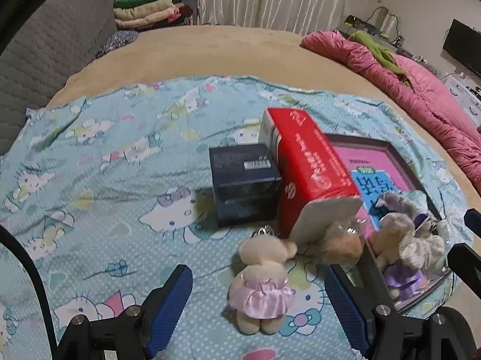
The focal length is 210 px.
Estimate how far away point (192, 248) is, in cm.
22.8
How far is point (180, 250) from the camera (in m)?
0.222
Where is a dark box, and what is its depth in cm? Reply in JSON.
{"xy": [243, 184], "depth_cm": 21.6}
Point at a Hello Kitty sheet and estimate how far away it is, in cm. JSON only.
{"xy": [100, 184], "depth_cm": 24.6}
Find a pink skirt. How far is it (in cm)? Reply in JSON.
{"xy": [262, 287], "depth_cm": 18.1}
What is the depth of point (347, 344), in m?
0.188
